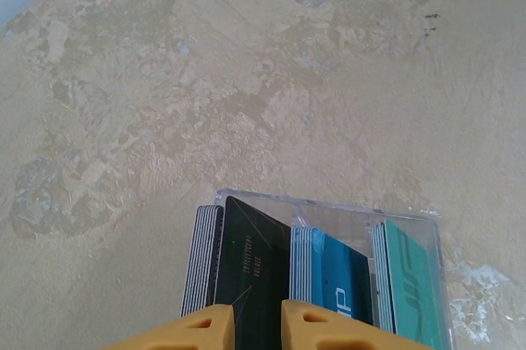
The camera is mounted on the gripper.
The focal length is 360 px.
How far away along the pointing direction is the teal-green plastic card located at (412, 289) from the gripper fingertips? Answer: 2 inches.
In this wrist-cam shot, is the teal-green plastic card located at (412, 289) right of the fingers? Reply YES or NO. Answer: YES.
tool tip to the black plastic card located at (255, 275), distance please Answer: 2 inches.
